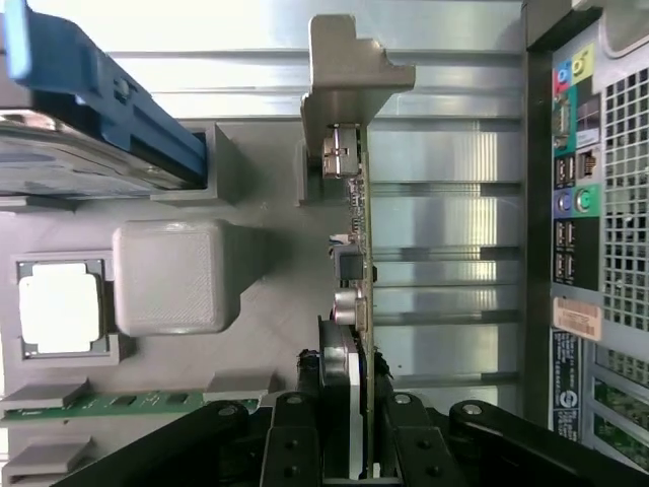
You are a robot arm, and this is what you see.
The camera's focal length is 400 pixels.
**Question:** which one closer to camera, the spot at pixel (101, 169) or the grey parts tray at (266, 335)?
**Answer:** The spot at pixel (101, 169), I think.

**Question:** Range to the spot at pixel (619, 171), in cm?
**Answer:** 18.0 centimetres from the camera.

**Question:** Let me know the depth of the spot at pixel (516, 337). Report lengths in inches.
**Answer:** Approximately 9.8 inches.

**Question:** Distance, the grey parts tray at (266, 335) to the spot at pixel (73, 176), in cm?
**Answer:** Straight line: 13.4 centimetres.

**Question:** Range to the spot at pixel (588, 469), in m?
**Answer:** That's 0.077 metres.

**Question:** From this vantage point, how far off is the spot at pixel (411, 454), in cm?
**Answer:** 8.1 centimetres.

